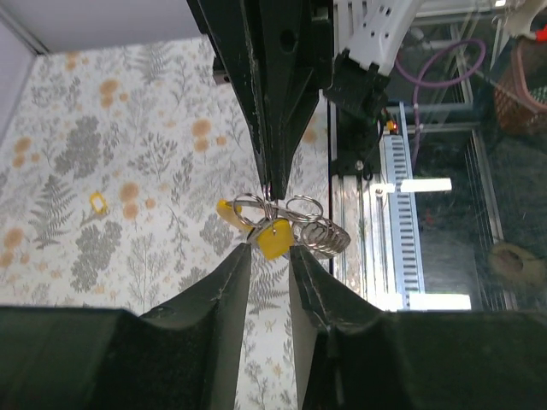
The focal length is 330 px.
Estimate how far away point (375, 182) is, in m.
0.545
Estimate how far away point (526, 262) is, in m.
0.463
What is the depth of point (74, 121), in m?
0.706
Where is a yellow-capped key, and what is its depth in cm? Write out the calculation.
Pixel: (274, 241)
Endpoints: (261, 249), (291, 229)
Size in the image = √((291 - 261)² + (249 - 229)²) = 36 px
Physical size ≈ 2.1 cm
Depth = focal length · physical size / size in the image = 330 · 2.1 / 36 = 19.2 cm
